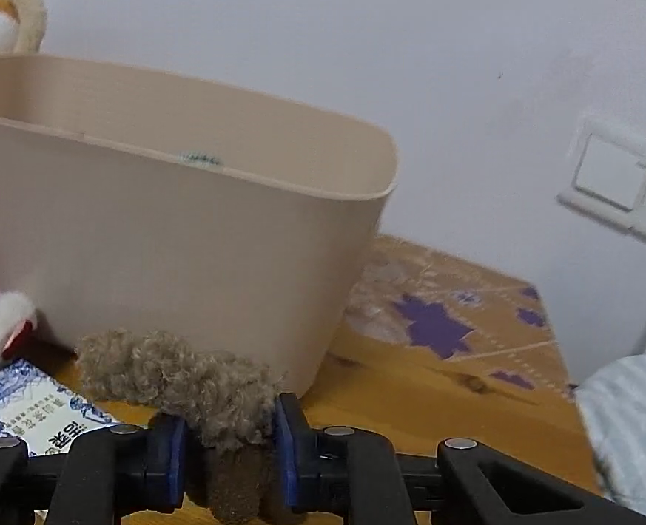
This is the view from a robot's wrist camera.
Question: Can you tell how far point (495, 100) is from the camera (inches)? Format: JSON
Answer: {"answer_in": 18.7}

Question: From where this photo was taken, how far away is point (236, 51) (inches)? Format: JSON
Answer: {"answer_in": 19.5}

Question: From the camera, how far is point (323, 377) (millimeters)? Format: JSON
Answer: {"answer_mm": 305}

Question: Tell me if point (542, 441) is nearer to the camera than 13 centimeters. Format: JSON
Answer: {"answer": false}

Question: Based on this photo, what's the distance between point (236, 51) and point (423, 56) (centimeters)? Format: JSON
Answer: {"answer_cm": 17.5}

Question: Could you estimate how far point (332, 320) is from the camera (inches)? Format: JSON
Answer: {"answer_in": 9.5}

